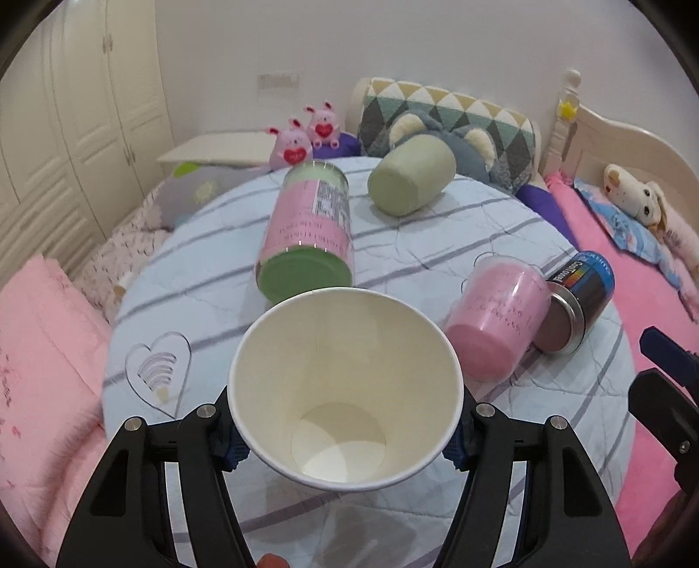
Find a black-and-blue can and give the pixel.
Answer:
[576, 297]

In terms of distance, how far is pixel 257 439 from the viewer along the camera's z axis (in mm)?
66

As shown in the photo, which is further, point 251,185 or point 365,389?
point 251,185

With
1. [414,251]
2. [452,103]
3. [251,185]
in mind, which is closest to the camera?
[414,251]

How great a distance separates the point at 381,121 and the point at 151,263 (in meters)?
0.901

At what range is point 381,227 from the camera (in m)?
0.273

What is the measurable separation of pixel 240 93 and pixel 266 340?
158.0 centimetres

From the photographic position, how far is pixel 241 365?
8.1 cm

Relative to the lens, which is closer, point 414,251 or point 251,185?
point 414,251

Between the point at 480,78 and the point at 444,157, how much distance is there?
0.920 meters

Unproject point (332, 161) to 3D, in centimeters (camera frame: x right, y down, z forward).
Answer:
(-1.8, -19.4, 38.4)

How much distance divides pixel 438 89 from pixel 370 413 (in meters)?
1.119

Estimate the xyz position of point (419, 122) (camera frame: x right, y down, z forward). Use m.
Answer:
(0.248, -0.541, 0.738)

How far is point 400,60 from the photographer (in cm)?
79.9

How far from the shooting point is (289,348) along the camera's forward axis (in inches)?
3.94

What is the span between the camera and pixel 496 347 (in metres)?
0.134

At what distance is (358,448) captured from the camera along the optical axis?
111 mm

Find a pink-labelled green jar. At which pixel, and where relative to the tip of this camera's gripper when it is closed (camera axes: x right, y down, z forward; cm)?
[306, 236], offset (-2.3, -6.6, 3.2)

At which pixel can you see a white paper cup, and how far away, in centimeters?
(345,384), 11.8 centimeters

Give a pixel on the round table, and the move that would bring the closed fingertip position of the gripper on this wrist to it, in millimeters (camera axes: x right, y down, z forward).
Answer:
(415,249), offset (69, -72, 122)

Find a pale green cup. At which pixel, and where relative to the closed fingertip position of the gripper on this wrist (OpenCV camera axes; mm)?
(410, 179), offset (68, -144, 120)

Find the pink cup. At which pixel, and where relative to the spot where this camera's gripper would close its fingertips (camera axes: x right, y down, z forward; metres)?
(493, 323), offset (0.087, -0.014, 0.007)

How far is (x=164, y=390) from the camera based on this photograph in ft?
0.484
